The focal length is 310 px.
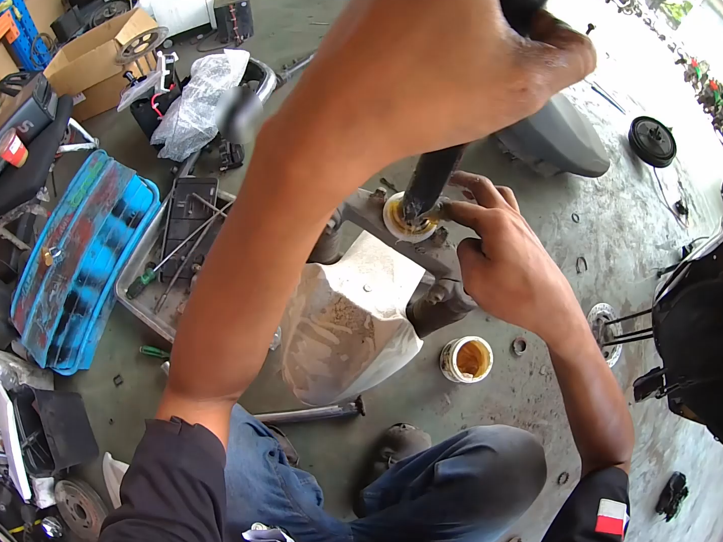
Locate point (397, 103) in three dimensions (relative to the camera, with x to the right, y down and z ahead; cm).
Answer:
(1.2, -5.5, 9.1)

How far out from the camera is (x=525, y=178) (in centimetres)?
89.6

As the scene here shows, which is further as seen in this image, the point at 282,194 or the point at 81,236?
the point at 81,236

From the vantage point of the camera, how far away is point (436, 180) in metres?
0.238

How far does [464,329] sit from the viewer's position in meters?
0.758

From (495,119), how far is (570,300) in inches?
6.64

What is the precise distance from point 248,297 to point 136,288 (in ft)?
2.381

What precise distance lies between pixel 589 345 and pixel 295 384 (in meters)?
0.435

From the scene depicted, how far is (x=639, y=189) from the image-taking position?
105.1 cm

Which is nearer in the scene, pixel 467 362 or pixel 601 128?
pixel 467 362

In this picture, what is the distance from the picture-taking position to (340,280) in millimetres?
416

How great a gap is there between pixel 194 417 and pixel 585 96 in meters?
2.082

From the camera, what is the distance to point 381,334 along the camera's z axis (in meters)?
0.396

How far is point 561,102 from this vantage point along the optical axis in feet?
2.345

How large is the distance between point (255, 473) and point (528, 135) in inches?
36.44

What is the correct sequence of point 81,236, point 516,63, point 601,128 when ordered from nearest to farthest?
point 516,63 < point 81,236 < point 601,128

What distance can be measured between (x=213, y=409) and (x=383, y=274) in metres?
0.296

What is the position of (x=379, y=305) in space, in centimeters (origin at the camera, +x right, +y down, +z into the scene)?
(2.5, 4.6, 41.7)

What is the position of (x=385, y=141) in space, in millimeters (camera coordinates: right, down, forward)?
(8, -45, 101)

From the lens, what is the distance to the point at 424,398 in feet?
2.262

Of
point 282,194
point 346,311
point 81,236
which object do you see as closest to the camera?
point 282,194

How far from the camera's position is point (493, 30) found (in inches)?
2.78

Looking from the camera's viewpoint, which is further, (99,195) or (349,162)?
(99,195)
